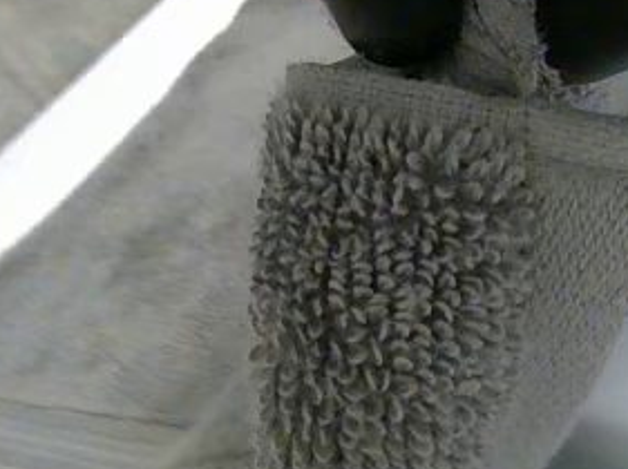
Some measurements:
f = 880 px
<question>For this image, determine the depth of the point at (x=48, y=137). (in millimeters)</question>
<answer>Roughly 615 mm</answer>
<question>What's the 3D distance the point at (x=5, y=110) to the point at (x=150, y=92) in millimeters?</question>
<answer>Roughly 172 mm</answer>
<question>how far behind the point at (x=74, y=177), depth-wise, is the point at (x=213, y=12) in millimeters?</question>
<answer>Roughly 91 mm</answer>
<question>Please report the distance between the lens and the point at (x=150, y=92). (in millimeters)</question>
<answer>Roughly 546 mm</answer>
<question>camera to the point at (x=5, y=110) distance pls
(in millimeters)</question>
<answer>Roughly 664 mm</answer>
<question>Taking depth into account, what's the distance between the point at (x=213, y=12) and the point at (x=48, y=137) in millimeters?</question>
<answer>Roughly 141 mm</answer>
